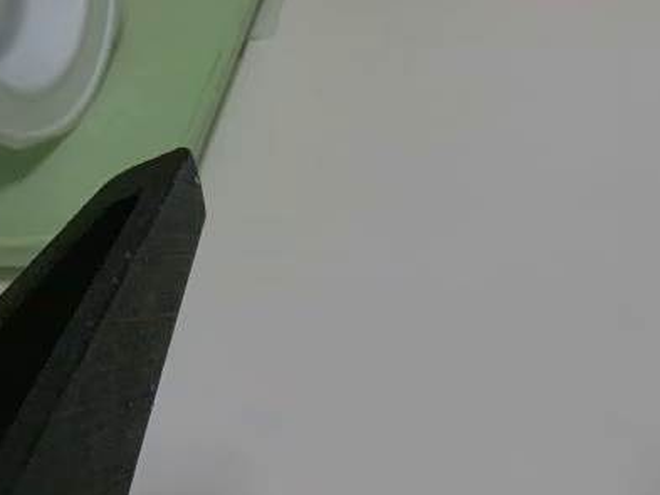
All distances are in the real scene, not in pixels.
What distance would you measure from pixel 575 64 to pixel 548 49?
0.012m

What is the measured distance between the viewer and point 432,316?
0.252 meters

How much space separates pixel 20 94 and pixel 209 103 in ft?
0.160

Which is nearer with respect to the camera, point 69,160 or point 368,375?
point 368,375

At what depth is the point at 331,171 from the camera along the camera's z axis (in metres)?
0.295

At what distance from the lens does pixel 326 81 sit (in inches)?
12.87

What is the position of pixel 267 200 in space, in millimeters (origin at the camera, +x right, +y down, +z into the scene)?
(-15, -12, 289)

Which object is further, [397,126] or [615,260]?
[397,126]

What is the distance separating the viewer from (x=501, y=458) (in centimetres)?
22.1

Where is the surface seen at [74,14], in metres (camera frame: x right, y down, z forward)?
(-0.069, -0.065, 0.315)

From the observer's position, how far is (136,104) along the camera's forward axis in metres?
0.325

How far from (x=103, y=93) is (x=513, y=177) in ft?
0.408

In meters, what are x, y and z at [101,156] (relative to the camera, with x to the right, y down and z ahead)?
(-0.060, -0.025, 0.308)

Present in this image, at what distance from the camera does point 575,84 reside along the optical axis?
313 mm

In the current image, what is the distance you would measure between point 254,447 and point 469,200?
88mm

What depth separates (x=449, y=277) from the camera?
26.0cm

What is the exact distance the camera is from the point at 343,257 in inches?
10.67

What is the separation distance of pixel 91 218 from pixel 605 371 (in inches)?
6.05

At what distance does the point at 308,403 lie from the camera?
0.783 ft

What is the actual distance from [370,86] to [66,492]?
0.245m
